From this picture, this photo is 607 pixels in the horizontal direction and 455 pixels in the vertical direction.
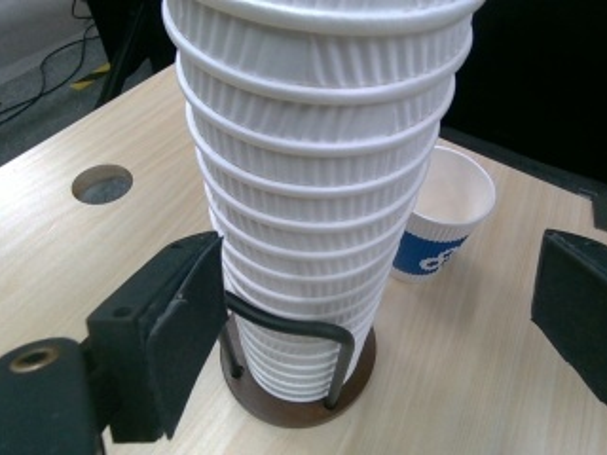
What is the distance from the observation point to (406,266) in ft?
1.020

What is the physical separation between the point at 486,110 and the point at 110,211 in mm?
1189

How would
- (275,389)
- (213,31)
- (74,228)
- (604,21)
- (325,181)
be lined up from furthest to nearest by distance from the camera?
(604,21) → (74,228) → (275,389) → (325,181) → (213,31)

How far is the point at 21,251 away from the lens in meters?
0.329

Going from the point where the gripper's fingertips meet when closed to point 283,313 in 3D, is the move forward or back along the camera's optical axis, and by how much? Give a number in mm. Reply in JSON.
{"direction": "forward", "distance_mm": 53}

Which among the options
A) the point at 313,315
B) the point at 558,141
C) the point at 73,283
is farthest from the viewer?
the point at 558,141

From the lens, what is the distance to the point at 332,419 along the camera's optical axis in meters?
0.264

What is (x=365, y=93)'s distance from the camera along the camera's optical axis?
84 mm

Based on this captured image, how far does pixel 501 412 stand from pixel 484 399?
0.013 m

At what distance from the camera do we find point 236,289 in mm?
173

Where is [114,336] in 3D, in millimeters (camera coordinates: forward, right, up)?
(68, -30, -17)

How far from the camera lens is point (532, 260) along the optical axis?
35.5cm

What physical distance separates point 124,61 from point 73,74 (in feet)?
1.142

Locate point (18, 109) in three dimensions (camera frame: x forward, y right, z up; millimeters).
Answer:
(1399, -918, 384)

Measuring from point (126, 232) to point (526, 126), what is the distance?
1.226 metres

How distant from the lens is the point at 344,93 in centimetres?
8.4

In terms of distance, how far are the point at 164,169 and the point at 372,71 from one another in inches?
13.58

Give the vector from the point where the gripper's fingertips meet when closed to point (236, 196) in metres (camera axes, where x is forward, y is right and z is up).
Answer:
(0.010, -0.040, 0.015)

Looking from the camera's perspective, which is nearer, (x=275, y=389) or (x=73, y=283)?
(x=275, y=389)

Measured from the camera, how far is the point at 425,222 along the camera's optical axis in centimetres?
26.4

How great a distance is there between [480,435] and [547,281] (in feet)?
0.771

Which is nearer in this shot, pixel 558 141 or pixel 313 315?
pixel 313 315

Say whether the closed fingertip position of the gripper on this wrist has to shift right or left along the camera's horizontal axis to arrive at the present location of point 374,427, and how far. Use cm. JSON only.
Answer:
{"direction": "right", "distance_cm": 2.6}

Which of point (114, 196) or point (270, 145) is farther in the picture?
point (114, 196)

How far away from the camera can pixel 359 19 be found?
2.81 inches

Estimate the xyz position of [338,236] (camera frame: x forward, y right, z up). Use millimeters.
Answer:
(124, 11, -3)

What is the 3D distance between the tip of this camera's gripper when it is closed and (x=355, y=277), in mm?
38
